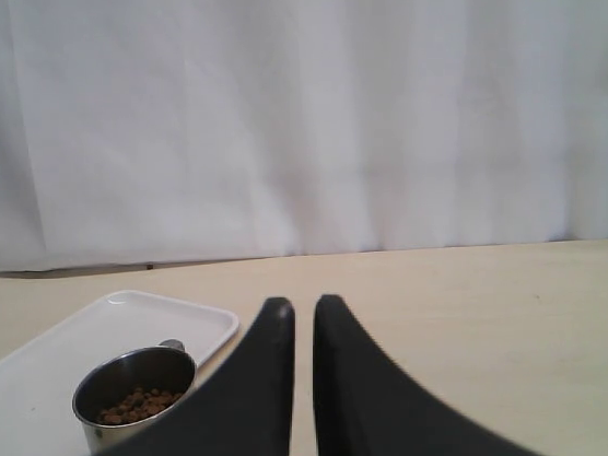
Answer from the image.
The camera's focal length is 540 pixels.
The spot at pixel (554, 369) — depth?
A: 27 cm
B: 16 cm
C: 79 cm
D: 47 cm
D
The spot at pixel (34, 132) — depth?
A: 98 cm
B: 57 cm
B
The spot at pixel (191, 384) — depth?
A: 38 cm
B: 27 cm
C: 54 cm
A
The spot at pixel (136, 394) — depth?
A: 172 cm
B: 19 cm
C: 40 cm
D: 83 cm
C
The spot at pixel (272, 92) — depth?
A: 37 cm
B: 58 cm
B
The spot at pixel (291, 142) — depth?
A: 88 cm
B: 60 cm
B
